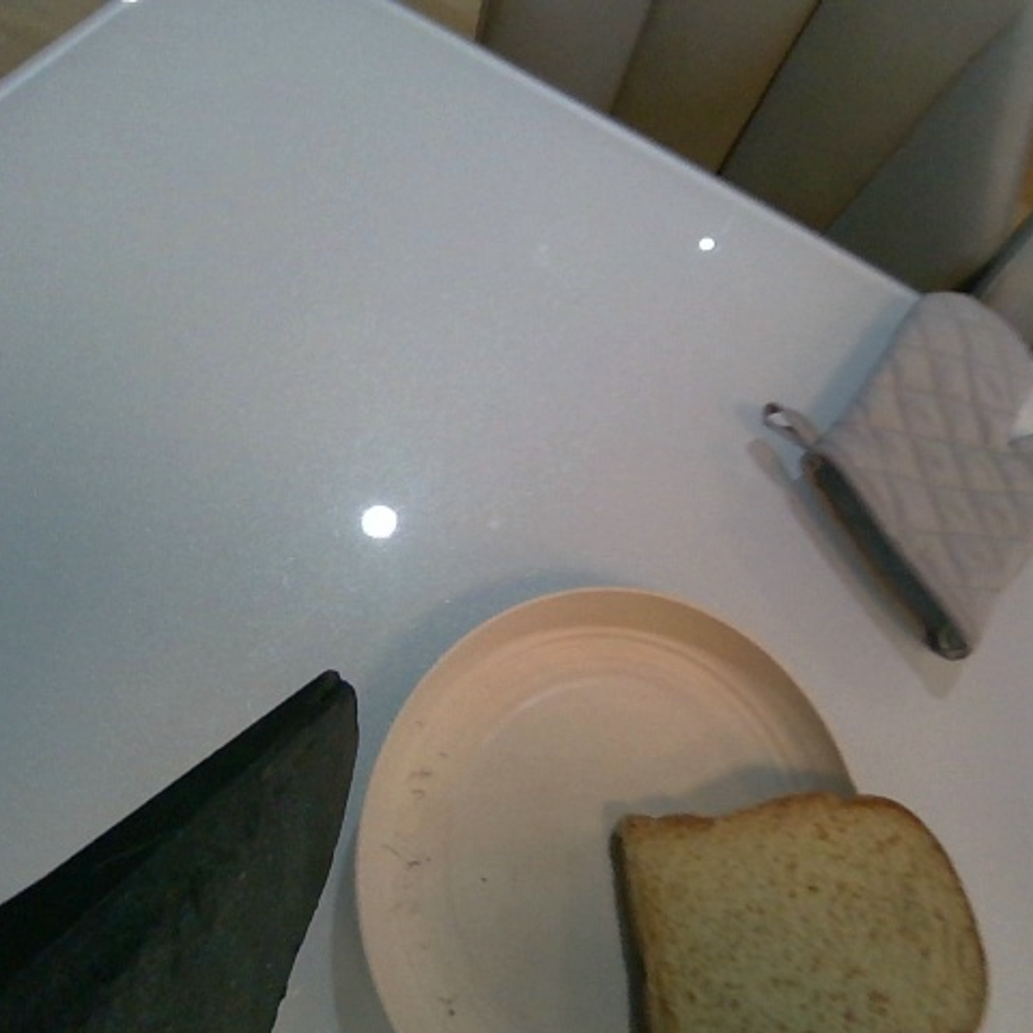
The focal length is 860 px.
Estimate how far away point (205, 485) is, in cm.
38.1
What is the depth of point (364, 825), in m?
0.308
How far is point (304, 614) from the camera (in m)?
0.368
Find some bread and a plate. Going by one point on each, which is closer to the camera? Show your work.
Bread: pixel (812, 913), depth ~ 33.3 cm
Plate: pixel (597, 704), depth ~ 39.1 cm
Depths: 33.3 < 39.1
Answer: bread
